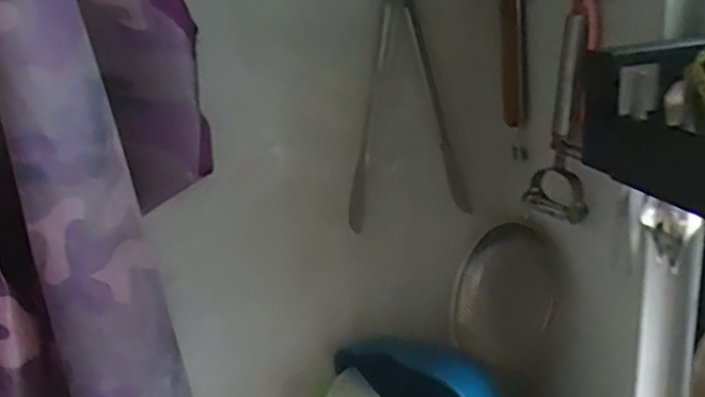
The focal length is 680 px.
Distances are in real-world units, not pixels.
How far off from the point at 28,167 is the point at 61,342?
0.460 ft

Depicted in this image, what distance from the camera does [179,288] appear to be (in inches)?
24.68

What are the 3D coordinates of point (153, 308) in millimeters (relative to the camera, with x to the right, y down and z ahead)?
(-173, 96, 596)

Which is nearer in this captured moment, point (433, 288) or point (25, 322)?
point (25, 322)

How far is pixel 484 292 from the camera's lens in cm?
74.0

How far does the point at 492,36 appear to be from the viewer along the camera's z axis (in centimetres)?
66.0

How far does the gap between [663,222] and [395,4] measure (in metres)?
0.320

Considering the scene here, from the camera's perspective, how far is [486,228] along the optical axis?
0.740m

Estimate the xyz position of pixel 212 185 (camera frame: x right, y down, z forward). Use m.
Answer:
(-0.129, -0.012, 0.628)

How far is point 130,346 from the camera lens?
22.29 inches

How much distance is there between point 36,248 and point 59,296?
0.144 ft

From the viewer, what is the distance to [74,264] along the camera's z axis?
528mm

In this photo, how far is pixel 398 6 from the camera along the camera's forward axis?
2.121ft

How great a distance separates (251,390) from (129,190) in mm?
284

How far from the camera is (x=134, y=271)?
572 mm

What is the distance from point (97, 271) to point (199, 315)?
14.3 centimetres

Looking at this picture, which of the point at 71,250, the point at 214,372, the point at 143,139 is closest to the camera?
the point at 71,250

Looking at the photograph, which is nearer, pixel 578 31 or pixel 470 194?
pixel 578 31

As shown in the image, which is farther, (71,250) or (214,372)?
(214,372)

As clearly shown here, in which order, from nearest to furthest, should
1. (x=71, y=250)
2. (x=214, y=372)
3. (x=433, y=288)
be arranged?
(x=71, y=250) < (x=214, y=372) < (x=433, y=288)

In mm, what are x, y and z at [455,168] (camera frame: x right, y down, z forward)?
(108, -32, 706)

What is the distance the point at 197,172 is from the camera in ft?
2.178

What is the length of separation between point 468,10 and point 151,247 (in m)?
0.366
